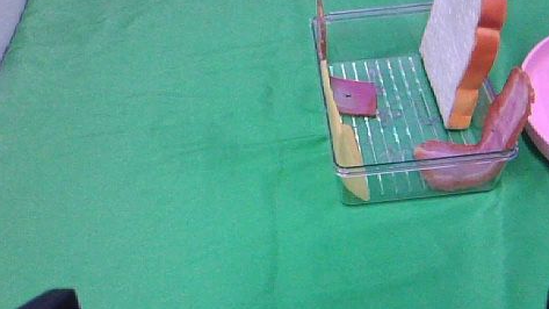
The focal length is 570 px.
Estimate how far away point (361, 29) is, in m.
0.537
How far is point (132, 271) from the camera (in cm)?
41.7
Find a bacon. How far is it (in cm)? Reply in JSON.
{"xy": [508, 112], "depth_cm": 41.3}
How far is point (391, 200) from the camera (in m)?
0.445
